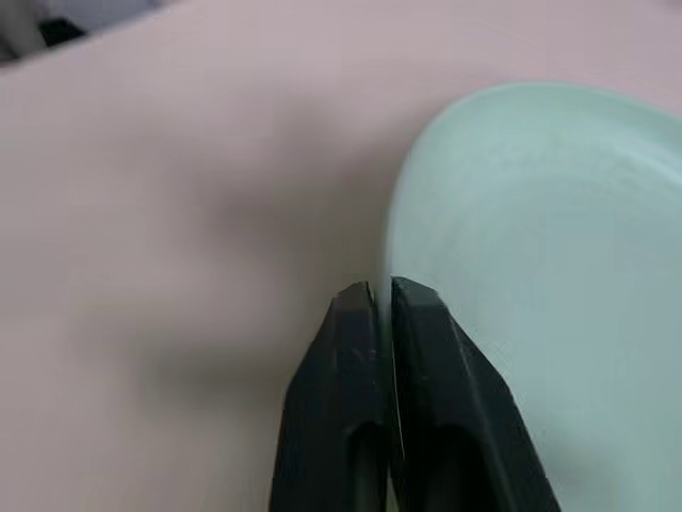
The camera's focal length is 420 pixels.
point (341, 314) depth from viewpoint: 8 cm.
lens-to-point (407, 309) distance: 8 cm.
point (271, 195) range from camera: 14 cm.
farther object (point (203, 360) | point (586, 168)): Point (586, 168).
